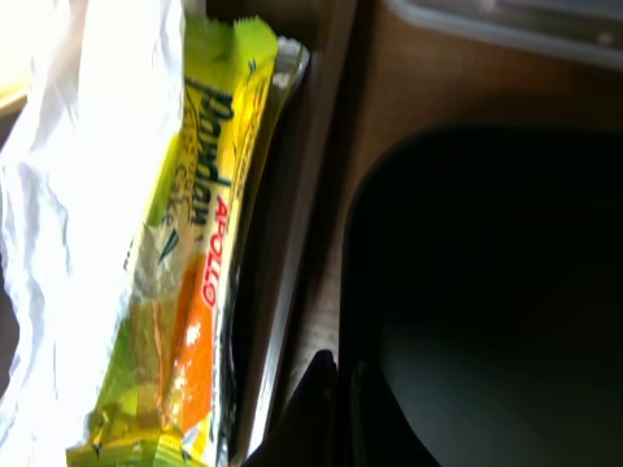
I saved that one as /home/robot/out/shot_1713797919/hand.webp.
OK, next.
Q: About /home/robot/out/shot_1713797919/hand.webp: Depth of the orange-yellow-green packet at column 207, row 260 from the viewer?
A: 5 inches
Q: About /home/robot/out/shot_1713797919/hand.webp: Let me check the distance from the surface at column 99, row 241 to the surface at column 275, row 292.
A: 2 inches
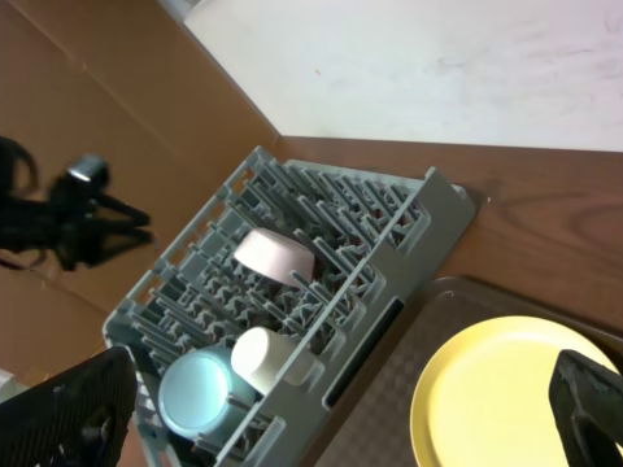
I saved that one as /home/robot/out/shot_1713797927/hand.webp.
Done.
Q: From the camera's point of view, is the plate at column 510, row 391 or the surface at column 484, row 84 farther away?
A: the surface at column 484, row 84
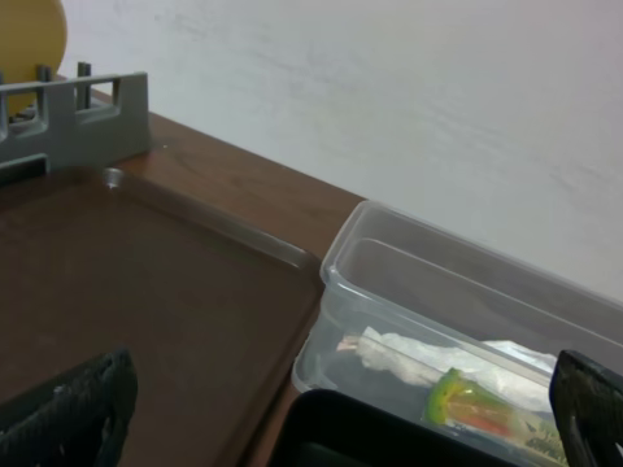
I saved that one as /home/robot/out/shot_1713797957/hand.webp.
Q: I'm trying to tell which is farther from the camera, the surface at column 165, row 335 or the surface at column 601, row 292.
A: the surface at column 601, row 292
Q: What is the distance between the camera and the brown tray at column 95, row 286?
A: 13 inches
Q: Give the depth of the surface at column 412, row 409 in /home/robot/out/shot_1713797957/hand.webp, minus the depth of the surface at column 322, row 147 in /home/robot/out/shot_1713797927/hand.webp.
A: -26 inches
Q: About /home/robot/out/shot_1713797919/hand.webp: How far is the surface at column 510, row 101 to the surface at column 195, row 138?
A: 3 inches
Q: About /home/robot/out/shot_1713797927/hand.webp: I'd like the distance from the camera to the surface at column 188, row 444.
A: 21 inches
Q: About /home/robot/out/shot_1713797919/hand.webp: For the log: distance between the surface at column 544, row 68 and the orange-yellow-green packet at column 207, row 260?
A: 4 inches
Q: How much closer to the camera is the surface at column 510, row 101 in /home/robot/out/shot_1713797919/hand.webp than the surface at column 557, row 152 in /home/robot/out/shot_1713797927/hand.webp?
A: 16 inches
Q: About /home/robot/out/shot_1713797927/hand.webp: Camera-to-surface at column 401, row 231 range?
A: 19 inches
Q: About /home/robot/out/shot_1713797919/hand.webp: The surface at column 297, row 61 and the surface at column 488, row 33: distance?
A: 2 inches
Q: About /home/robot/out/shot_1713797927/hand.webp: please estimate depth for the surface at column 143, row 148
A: 38 inches
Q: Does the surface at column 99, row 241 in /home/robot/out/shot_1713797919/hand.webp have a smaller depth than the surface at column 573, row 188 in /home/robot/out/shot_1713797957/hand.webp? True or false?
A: true
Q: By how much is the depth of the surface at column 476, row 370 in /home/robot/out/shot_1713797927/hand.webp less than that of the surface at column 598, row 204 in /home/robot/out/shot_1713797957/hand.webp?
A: 5 inches
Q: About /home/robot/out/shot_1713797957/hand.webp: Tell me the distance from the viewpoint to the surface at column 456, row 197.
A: 23 inches
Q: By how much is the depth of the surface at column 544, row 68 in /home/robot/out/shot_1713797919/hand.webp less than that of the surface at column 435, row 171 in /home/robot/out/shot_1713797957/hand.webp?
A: 19 inches
